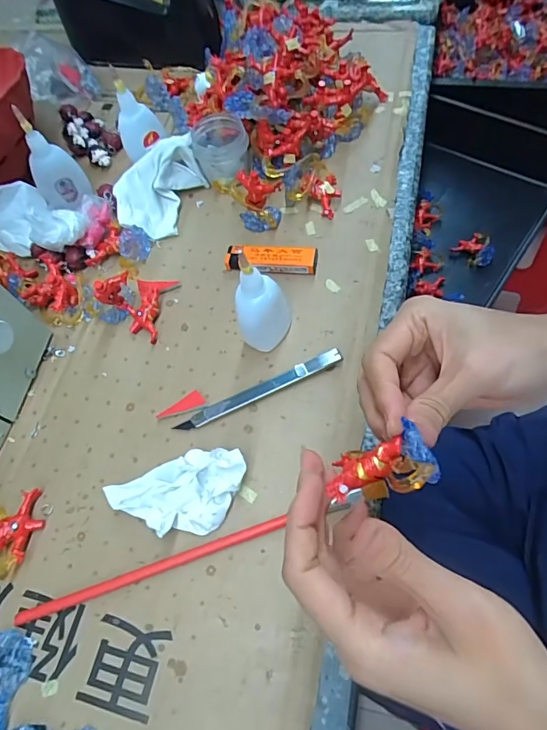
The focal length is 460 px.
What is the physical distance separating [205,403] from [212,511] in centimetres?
8.4

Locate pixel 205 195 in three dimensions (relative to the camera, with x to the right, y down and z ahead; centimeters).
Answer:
(-6.9, -17.1, 46.1)

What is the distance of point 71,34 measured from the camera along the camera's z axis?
600mm

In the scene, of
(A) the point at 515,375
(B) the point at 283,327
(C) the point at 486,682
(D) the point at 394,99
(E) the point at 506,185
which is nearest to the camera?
(C) the point at 486,682

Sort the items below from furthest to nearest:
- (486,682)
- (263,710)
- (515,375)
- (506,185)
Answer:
(506,185) > (263,710) > (515,375) > (486,682)

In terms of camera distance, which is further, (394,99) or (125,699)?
(394,99)

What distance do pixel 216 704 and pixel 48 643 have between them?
0.387 feet

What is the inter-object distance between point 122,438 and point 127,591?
11.0 cm

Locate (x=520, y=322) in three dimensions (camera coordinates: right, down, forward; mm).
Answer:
(129, -22, 238)

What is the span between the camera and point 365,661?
17.3 centimetres

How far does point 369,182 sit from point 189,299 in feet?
0.678

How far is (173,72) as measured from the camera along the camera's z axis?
0.561 meters

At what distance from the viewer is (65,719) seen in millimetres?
279

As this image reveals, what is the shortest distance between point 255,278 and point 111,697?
0.920 ft

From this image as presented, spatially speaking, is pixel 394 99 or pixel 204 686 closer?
pixel 204 686

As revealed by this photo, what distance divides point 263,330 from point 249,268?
0.195 feet

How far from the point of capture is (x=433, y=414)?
8.93 inches

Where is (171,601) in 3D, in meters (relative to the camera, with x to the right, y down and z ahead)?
(-0.068, 0.156, 0.301)

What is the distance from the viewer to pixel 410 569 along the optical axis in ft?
0.604

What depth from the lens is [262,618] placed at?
0.951 feet

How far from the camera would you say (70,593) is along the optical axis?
31.0cm

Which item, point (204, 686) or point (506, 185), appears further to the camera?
point (506, 185)

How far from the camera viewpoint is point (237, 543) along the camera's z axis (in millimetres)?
310
